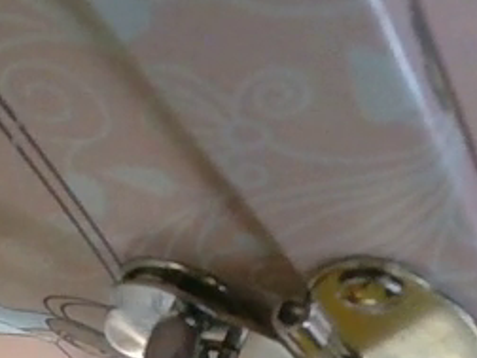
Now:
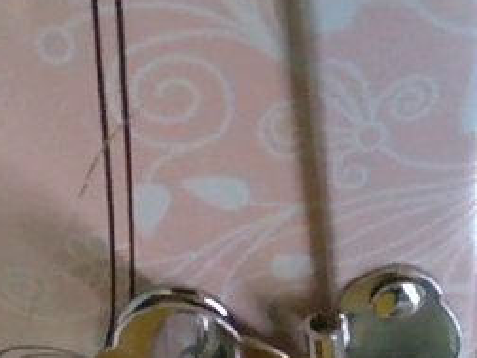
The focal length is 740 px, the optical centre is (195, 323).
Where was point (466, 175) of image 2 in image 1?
moved
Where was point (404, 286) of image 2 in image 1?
moved
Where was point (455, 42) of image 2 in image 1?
moved
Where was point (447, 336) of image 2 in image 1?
moved
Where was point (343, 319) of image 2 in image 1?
moved
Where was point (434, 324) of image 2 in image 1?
moved
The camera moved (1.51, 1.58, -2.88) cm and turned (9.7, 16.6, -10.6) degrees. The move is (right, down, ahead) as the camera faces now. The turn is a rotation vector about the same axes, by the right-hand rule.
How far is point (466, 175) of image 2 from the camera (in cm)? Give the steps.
In image 1: it moved, so can't triangulate
Depth ≈ 6.9 cm
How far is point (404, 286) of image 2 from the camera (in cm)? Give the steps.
In image 1: it moved, so can't triangulate
Depth ≈ 7.7 cm
